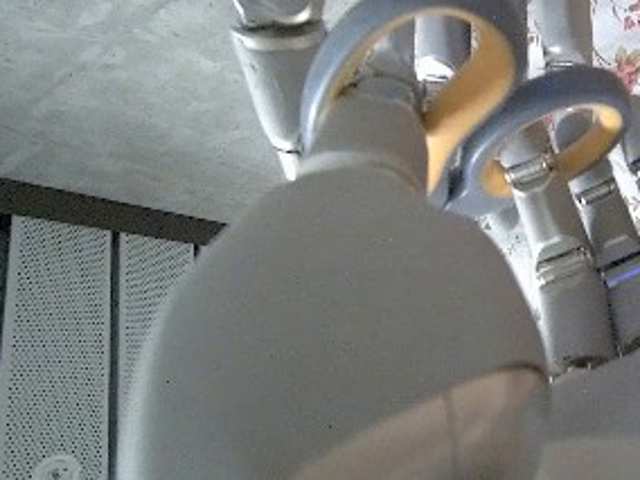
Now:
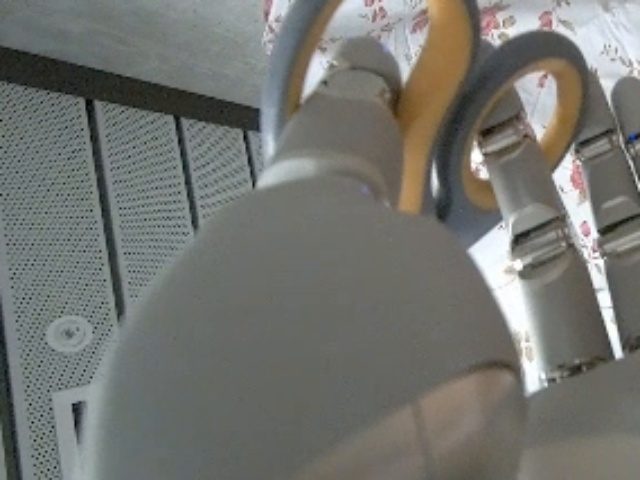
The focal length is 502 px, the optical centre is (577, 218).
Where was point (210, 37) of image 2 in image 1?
[236, 171]
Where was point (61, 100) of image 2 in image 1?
[89, 233]
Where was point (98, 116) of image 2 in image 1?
[121, 247]
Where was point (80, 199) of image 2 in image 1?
[90, 329]
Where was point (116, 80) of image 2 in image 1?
[143, 212]
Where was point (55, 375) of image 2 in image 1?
out of view
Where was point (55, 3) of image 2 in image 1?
[97, 147]
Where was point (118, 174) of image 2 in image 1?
[132, 303]
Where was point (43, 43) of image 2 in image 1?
[81, 182]
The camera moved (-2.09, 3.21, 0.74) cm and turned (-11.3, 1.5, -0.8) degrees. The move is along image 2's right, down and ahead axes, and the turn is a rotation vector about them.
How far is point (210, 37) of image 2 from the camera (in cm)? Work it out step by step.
Same point in image 1: (236, 171)
Lens distortion: small, but non-square pixels can throw off triangulation
Depth: about 126.3 cm
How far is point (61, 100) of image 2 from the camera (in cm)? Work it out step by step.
Same point in image 1: (89, 233)
Lens distortion: small, but non-square pixels can throw off triangulation
Depth: about 116.3 cm
